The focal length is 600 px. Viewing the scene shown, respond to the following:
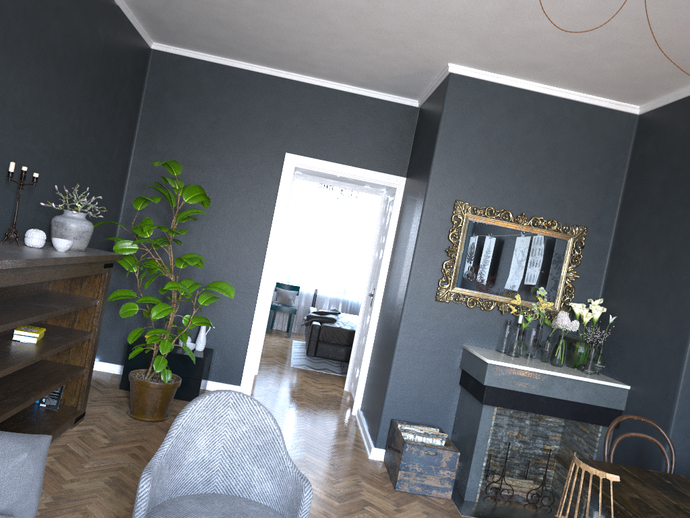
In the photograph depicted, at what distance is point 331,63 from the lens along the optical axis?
4.97m

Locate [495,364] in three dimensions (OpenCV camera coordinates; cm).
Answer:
(99, 63, 394)

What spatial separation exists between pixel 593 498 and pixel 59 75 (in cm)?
444

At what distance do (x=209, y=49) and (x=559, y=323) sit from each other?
370 cm

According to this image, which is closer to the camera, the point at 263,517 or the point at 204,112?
the point at 263,517

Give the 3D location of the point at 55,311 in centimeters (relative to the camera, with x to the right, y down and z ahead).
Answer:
(-161, 24, 333)

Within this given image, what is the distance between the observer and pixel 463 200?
449 cm

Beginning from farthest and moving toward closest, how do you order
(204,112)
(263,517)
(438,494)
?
(204,112) > (438,494) > (263,517)

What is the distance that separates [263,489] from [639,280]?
119 inches

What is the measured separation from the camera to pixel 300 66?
521 centimetres

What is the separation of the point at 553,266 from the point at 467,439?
4.79ft

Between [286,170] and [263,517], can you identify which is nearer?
[263,517]

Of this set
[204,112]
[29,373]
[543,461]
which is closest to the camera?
[29,373]

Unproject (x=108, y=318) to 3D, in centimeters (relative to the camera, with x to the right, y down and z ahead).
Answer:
(-216, 46, 545)

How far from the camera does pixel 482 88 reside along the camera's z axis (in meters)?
4.47

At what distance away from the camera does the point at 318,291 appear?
10147mm

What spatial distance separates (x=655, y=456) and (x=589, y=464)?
3.65 ft

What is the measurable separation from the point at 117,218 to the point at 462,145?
3.10 metres

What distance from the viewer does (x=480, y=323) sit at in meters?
4.54

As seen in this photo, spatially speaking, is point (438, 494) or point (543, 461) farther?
point (543, 461)

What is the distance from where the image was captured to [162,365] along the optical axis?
13.9 feet

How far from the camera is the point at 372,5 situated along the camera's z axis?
3.68 metres

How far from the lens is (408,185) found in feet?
17.6
